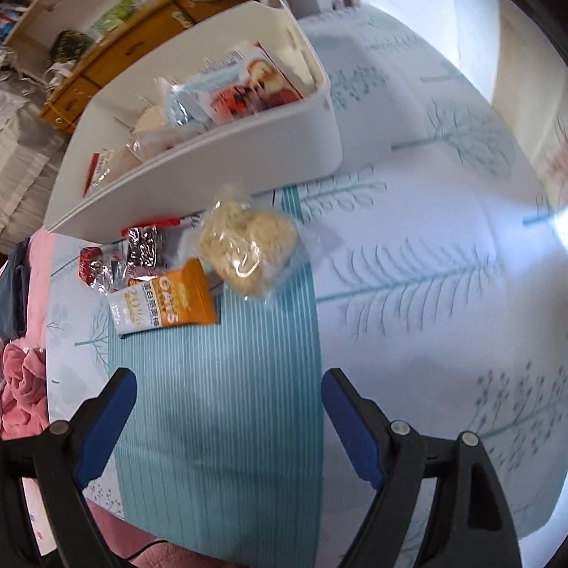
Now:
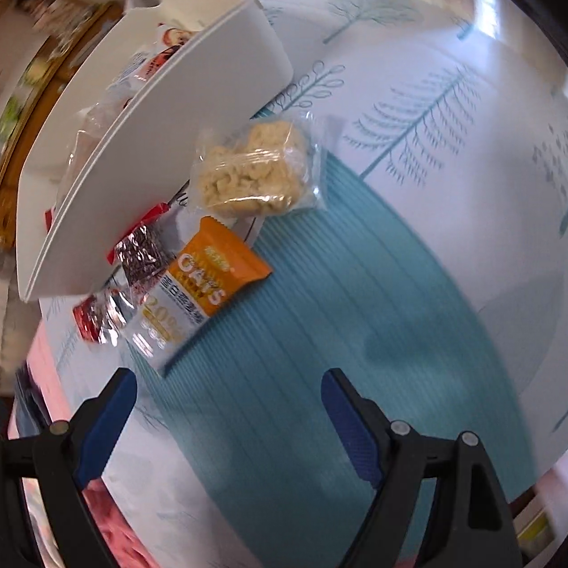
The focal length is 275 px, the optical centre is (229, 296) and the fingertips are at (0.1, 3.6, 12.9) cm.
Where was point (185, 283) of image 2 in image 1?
[158, 295]
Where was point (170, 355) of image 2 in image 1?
[129, 330]
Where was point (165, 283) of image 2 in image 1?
[146, 286]
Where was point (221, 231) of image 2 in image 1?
[198, 274]
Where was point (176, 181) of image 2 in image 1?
[196, 204]
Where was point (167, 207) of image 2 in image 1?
[179, 221]
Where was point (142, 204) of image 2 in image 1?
[163, 209]
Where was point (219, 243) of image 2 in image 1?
[191, 284]
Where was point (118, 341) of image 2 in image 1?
[103, 293]
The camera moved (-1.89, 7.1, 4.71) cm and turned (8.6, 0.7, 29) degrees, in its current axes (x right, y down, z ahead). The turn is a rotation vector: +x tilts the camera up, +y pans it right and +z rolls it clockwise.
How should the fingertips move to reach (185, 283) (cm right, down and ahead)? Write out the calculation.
In image 1: (158, 295)
Lens distortion: small
Without the rotation = (158, 295) rotated by (-8.6, -0.7, -29) degrees = (172, 371)
Disparity in y = 371 - 283 = 88 px
Pixels from centre = 371 - 296 = 75 px
Depth = (focal length · move down - pixels from centre · move ahead) / disparity = (275 · 7.1 - 75 · 4.71) / 88 = (1952.5 - 353.25) / 88 = 1599.25 / 88 = 18.2 cm
Right of the camera = (x - centre x) · depth / focal length = (185 - 229) · 18.2 / 275 = -2.9 cm
Down from the camera = (y - centre y) · depth / focal length = (283 - 296) · 18.2 / 275 = -0.9 cm
From the fingertips = (right, down, depth) - fingertips = (-2.9, -0.9, 18.2) - (0.1, 3.6, 12.9) = (-3.0, -4.5, 5.3) cm
Between the fingers? no
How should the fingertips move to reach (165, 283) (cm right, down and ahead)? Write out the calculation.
In image 1: (146, 286)
Lens distortion: small
Without the rotation = (146, 286) rotated by (-8.6, -0.7, -29) degrees = (157, 369)
Disparity in y = 369 - 283 = 86 px
Pixels from centre = 369 - 296 = 73 px
Depth = (focal length · move down - pixels from centre · move ahead) / disparity = (275 · 7.1 - 73 · 4.71) / 86 = (1952.5 - 343.83) / 86 = 1608.67 / 86 = 18.7 cm
Right of the camera = (x - centre x) · depth / focal length = (165 - 229) · 18.7 / 275 = -4.4 cm
Down from the camera = (y - centre y) · depth / focal length = (283 - 296) · 18.7 / 275 = -0.9 cm
From the fingertips = (right, down, depth) - fingertips = (-4.4, -0.9, 18.7) - (0.1, 3.6, 12.9) = (-4.5, -4.5, 5.8) cm
Between the fingers? no
